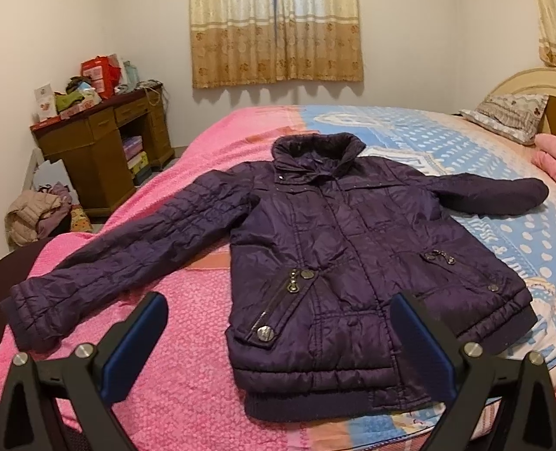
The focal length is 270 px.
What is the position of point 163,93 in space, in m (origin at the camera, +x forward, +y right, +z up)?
(1.902, -0.957, 1.110)

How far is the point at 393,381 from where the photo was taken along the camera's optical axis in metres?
0.207

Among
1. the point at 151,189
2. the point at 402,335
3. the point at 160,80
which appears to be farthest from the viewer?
the point at 160,80

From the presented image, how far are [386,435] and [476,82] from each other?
220.3 cm

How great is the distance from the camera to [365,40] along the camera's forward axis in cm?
161.7

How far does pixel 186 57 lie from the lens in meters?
1.736

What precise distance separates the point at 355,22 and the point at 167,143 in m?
1.819

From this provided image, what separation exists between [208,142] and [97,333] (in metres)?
0.653

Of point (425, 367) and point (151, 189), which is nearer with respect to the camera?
point (425, 367)

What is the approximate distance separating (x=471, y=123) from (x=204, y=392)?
1.628 metres

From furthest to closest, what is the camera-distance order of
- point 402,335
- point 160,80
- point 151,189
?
point 160,80
point 151,189
point 402,335

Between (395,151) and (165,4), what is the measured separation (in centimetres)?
211.6

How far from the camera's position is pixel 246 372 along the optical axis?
8.39 inches

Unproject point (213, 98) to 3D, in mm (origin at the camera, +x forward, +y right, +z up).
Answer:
(1954, -519, 1029)

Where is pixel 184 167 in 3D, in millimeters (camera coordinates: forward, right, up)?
(600, -222, 138)

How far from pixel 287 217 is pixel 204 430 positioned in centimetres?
29.5

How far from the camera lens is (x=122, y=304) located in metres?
0.279

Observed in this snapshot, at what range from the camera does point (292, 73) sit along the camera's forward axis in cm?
178.1

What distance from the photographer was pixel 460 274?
29.7cm

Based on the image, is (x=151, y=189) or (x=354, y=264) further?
(x=151, y=189)

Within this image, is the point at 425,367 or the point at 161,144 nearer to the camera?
the point at 425,367

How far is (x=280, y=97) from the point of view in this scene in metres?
1.949

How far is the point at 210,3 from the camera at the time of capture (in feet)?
4.774
